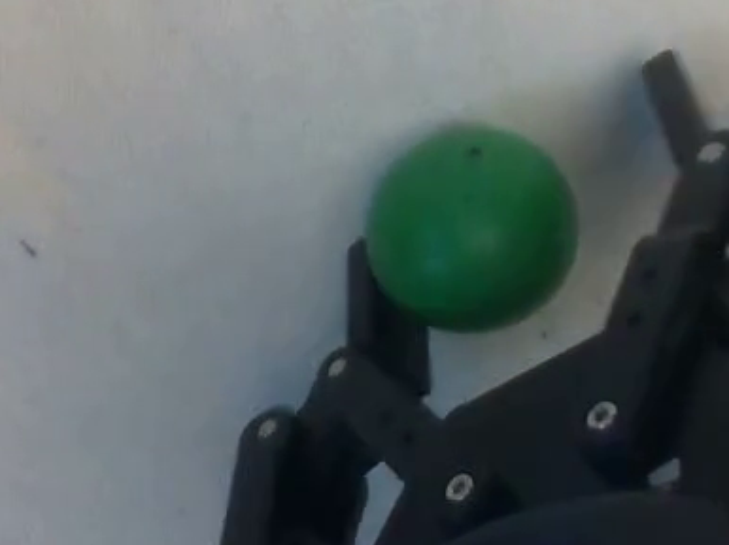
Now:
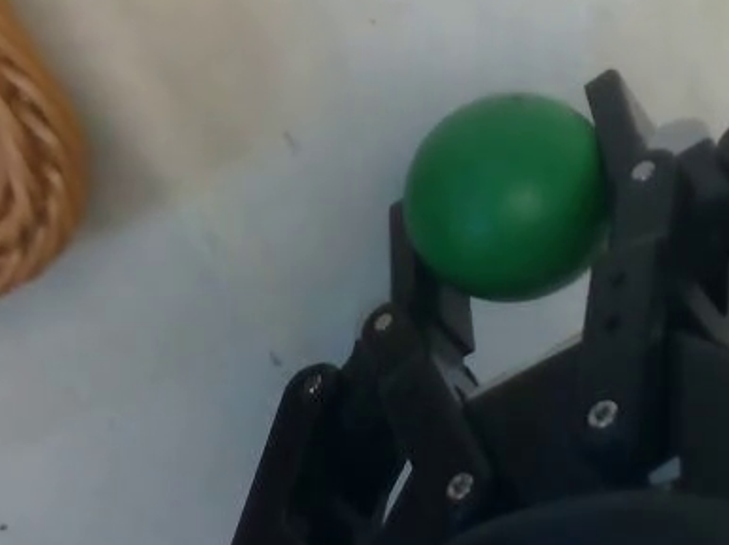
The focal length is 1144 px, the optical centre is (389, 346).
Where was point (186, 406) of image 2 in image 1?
out of view
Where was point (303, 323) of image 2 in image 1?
[57, 197]
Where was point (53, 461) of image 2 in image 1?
out of view
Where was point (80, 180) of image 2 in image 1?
out of view
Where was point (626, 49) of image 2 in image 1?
out of view
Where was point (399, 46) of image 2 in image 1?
out of view
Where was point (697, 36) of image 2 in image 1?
out of view
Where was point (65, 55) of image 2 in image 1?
out of view
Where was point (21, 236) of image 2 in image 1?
out of view
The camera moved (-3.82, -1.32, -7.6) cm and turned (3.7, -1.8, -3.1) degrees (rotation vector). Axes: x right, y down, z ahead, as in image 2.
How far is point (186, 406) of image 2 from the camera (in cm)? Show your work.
In image 1: out of view, so can't triangulate
Depth by eye ≈ 34.9 cm
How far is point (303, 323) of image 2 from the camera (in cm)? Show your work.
In image 1: (57, 197)
Lens distortion: small
Without the rotation = (57, 197) rotated by (-3.7, 1.8, 3.1) degrees = (104, 256)
Shift in x = 104 - 303 = -199 px
Pixels from centre = 104 - 389 = -285 px
Depth = (focal length * move right - pixels from centre * move ahead) / shift = (1144 * (-3.82) - (-285) * (-7.6)) / (-199) = (-4370.08 - 2166) / (-199) = -6536.08 / (-199) = 32.8 cm
